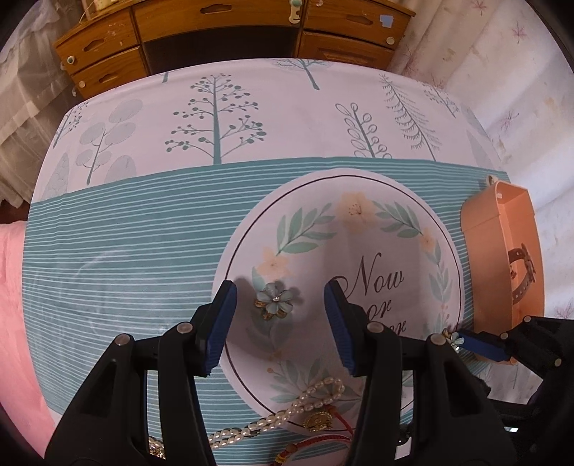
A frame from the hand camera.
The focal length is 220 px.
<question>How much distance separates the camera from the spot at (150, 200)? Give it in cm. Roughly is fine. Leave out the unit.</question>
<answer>14</answer>
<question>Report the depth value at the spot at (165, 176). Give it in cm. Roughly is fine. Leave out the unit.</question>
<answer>15</answer>
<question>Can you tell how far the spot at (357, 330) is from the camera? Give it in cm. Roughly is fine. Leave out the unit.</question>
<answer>8</answer>
